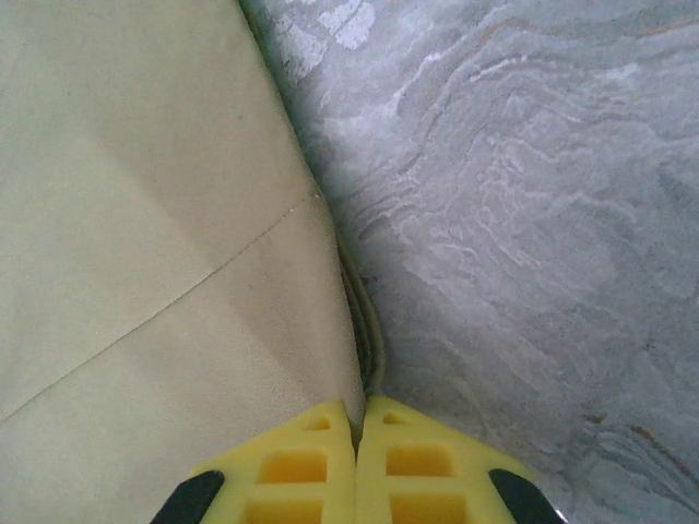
The depth of point (x=261, y=377) is 5.0 in.
The range from the camera to point (x=493, y=429) is 3.6 in.
The estimated distance from point (x=477, y=38) to point (x=673, y=181) is 1.8 in.
The depth gap between point (x=673, y=181) and the farther point (x=329, y=115) is 1.6 in.
Between point (x=71, y=364) and point (x=529, y=426), the one that lies farther from the camera is point (x=71, y=364).
In this image, the depth of point (x=477, y=38) is roughly 3.4 in.
Point (x=71, y=364) and point (x=261, y=377) are 4.8 in apart.
